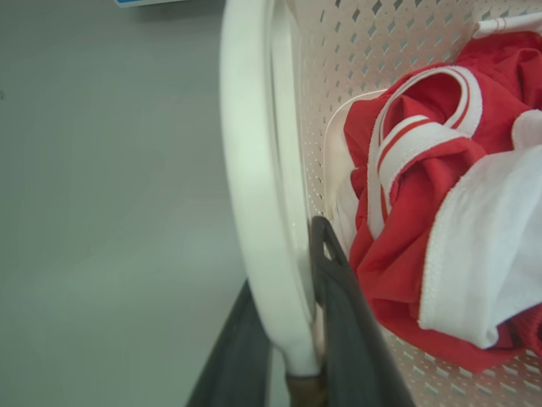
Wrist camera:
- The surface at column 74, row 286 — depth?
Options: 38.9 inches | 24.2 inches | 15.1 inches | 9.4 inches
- 9.4 inches
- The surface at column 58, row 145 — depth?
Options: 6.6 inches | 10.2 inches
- 10.2 inches
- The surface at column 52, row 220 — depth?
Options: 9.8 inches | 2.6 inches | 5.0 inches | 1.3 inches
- 9.8 inches
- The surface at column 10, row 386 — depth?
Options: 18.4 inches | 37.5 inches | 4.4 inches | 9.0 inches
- 9.0 inches
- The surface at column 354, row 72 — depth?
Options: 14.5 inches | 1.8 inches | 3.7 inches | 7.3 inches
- 7.3 inches
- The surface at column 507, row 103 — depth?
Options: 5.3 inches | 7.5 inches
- 5.3 inches
